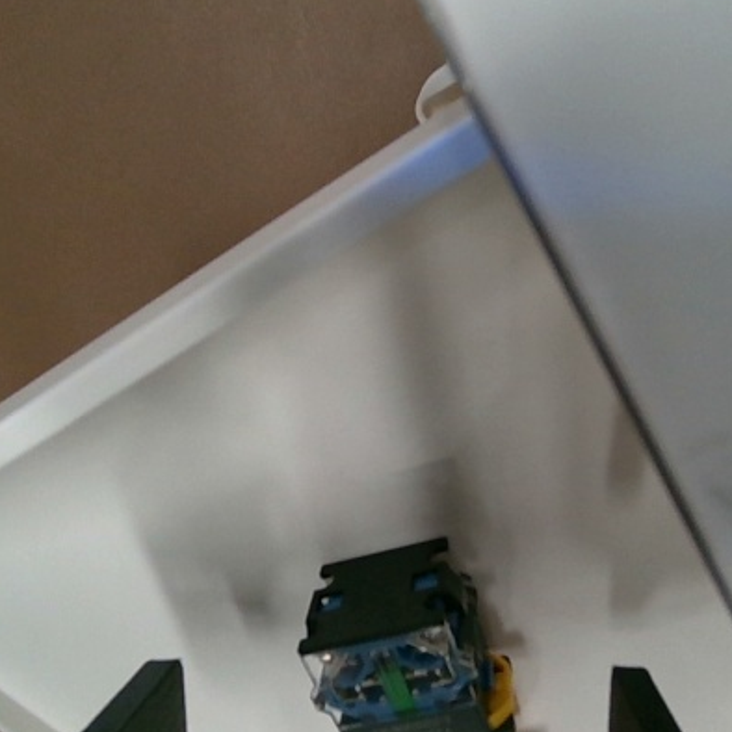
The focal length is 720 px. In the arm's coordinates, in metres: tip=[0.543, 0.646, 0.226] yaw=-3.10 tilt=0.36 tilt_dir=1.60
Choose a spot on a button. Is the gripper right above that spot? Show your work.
Button: pixel (407, 686)
Where the gripper would land: (401, 680)
Offset right in the picture ≈ 0.002 m
Offset up in the picture ≈ 0.006 m
Picture right, in the arm's axes = (cos(yaw), sin(yaw)) = (cos(-3.10), sin(-3.10)) = (-0.999, -0.042)
Picture up, in the arm's axes = (-sin(yaw), cos(yaw)) = (0.042, -0.999)
Move = offset right * picture right + offset up * picture up = 0.002 * (-0.999, -0.042) + 0.006 * (0.042, -0.999) = (-0.002, -0.006) m
New position = tip + move = (0.543, 0.646) + (-0.002, -0.006) = (0.541, 0.640) m
Distance to move = sqrt((-0.002)^2 + (-0.006)^2) = 0.006 m
Lined up (within 0.02 m)? 0.006 < 0.02, so yes
